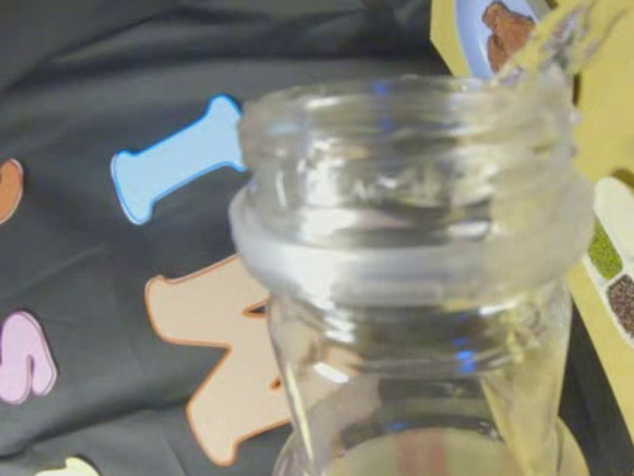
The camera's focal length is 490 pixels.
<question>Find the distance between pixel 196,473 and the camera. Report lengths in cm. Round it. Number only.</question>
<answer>75</answer>
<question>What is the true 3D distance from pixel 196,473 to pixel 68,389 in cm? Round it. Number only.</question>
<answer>34</answer>
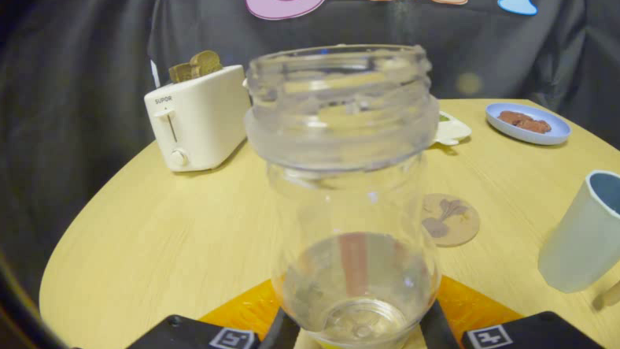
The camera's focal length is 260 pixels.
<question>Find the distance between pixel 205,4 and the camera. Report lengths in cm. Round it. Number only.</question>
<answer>59</answer>
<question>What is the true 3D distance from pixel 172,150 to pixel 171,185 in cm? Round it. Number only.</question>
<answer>7</answer>
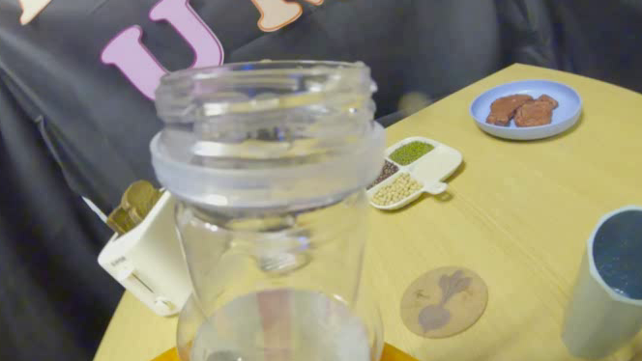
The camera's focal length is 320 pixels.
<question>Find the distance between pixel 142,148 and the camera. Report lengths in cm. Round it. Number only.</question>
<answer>74</answer>
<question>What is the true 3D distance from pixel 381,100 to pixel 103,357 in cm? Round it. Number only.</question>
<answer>87</answer>
